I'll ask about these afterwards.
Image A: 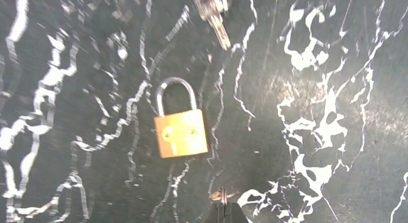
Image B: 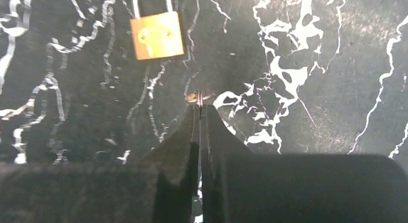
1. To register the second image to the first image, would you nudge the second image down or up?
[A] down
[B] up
A
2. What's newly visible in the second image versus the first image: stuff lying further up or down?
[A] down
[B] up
A
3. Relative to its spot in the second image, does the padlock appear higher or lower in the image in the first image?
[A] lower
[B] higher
A
